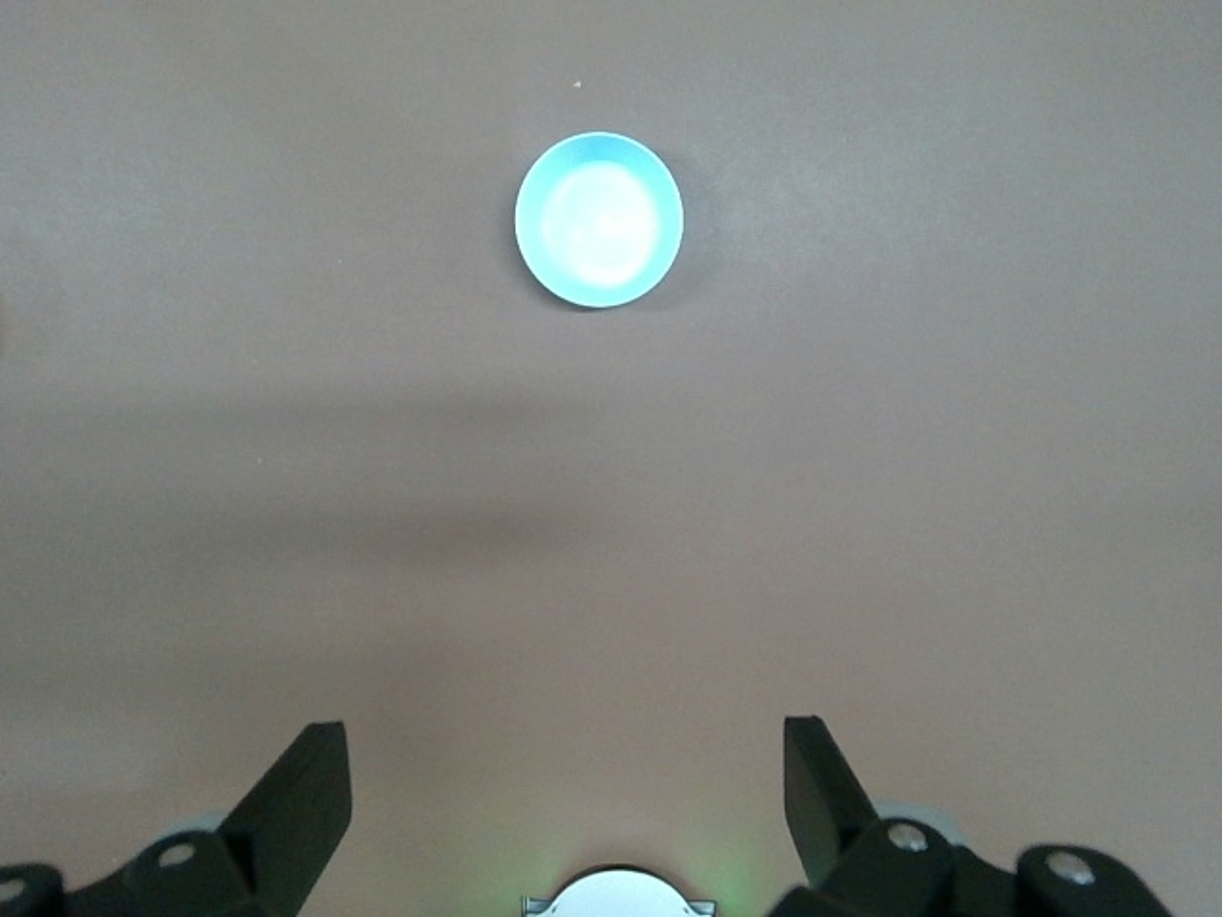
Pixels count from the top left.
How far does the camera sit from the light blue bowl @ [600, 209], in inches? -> The light blue bowl @ [600, 209] sits about 22.2 in away.
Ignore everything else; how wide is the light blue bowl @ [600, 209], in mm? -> I'd put it at 123 mm.
